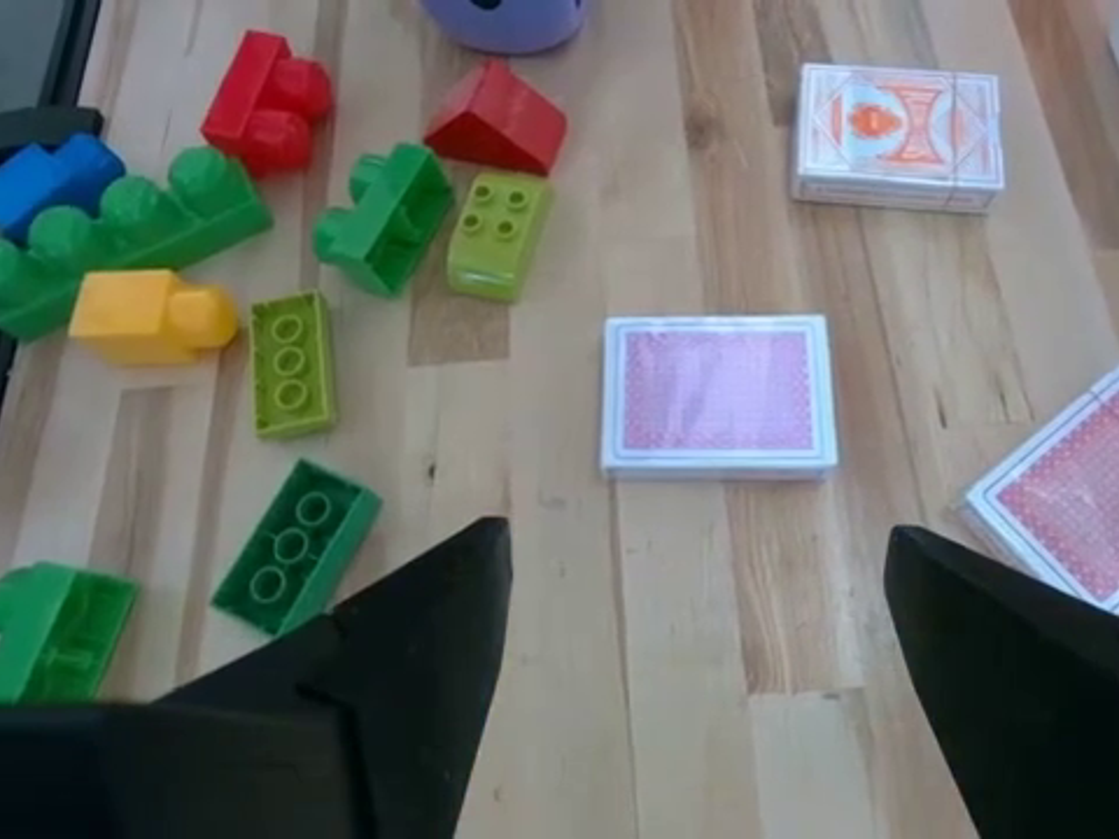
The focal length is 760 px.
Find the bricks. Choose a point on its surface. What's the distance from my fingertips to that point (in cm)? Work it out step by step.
Where the fingertips would meet: at (701, 550), depth ≈ 10.9 cm
Bricks: at (327, 541), depth ≈ 29.4 cm
Ahead = object depth − fingertip depth = 29.4 − 10.9 = 18.5 cm
Right of the fingertips ≈ -12.7 cm
Down from the fingertips ≈ 2.8 cm
Distance = √(ahead² + right² + down²) = √(18.5² + (-12.7)² + 2.8²) = 22.6 cm
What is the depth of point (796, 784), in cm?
27.0
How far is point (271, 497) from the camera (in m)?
0.317
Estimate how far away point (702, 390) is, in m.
0.305
